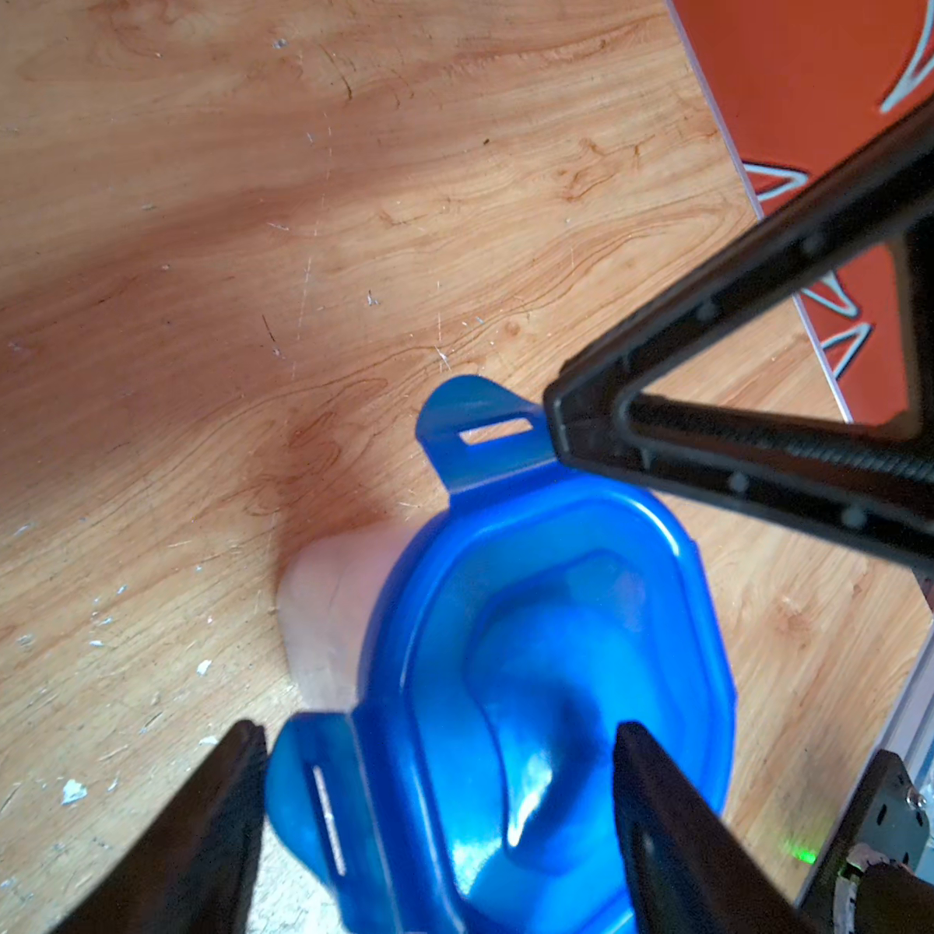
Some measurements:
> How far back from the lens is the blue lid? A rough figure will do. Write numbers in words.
Ten centimetres.
